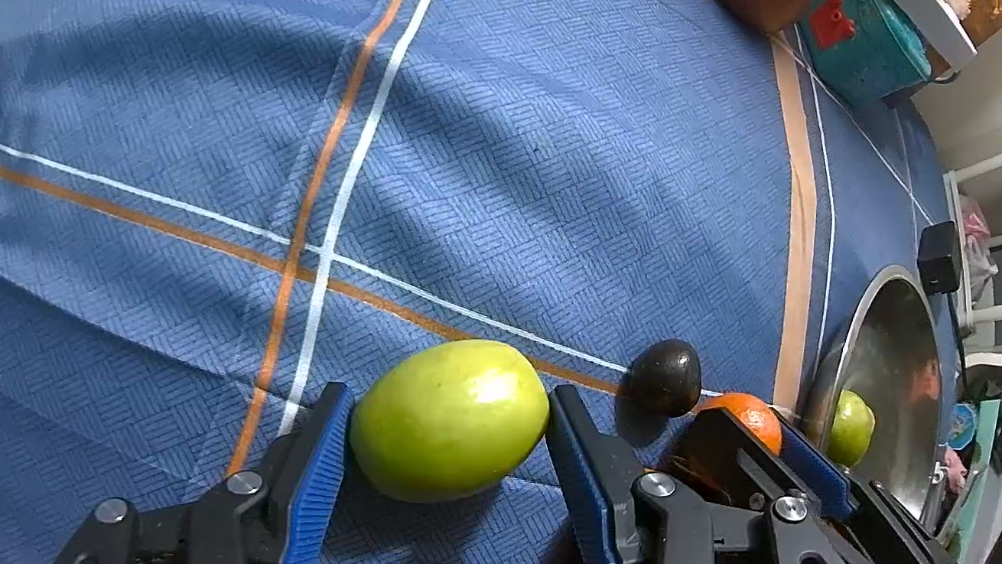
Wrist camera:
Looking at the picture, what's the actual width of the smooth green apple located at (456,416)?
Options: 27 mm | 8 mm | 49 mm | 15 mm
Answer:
49 mm
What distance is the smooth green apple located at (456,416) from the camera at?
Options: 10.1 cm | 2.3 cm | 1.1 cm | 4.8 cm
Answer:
10.1 cm
